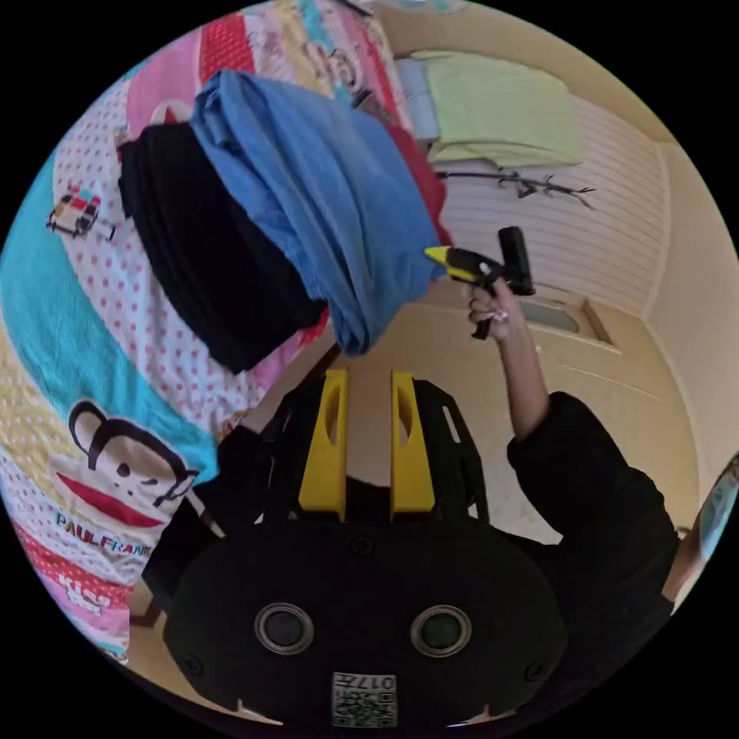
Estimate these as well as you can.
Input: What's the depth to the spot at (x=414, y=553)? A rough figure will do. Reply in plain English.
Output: The distance between the lens and the spot at (x=414, y=553) is 4 centimeters.
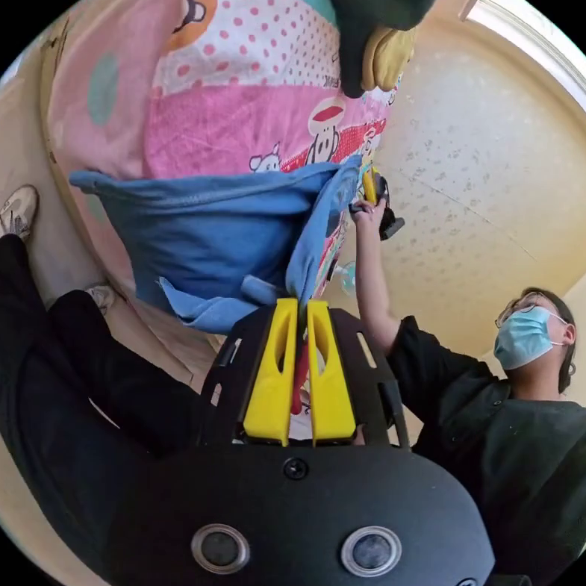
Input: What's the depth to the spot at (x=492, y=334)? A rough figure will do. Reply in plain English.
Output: The distance between the lens and the spot at (x=492, y=334) is 180 centimeters.
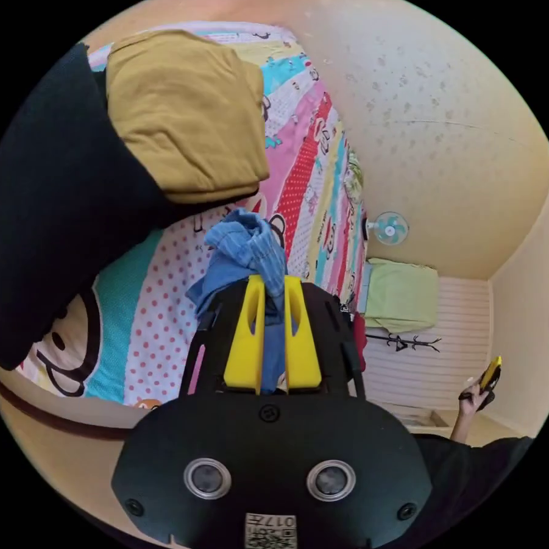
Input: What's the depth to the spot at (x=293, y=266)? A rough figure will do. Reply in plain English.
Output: The distance between the lens and the spot at (x=293, y=266) is 54 centimeters.
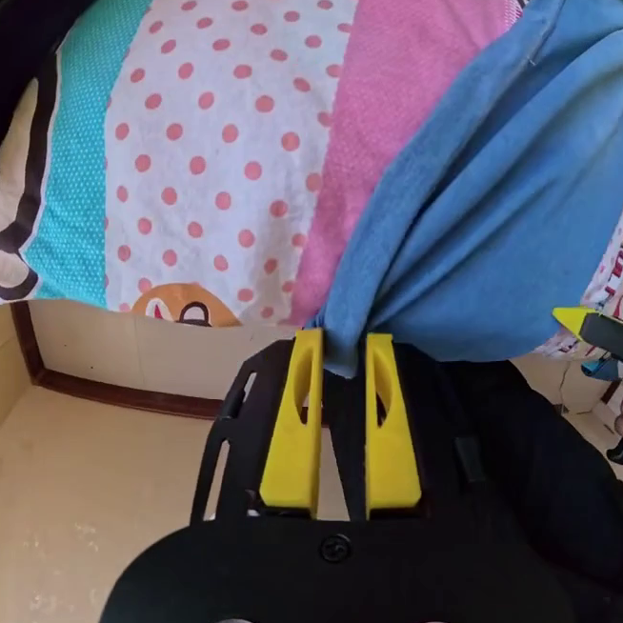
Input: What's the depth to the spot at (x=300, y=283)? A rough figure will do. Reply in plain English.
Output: The distance between the lens and the spot at (x=300, y=283) is 16 centimeters.
